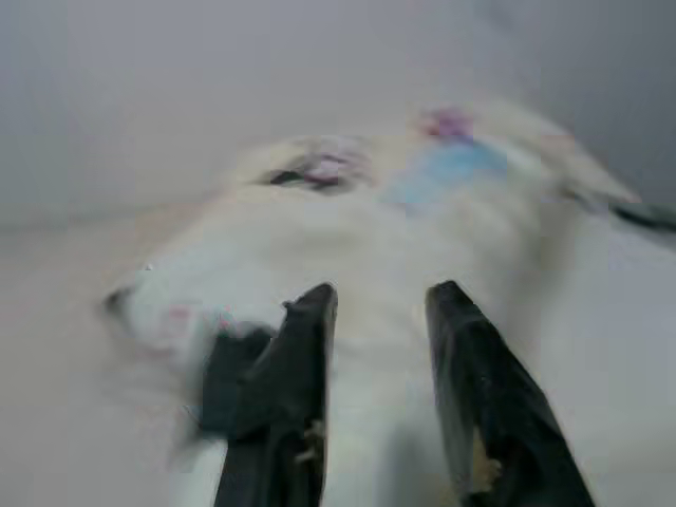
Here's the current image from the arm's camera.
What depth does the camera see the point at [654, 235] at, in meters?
About 0.397 m.

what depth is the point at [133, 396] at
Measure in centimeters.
About 39.9 cm.

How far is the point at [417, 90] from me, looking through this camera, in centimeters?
About 84.0 cm.

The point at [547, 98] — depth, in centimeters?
About 81.8 cm.

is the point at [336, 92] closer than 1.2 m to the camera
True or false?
True.

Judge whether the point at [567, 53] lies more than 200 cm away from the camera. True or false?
False.

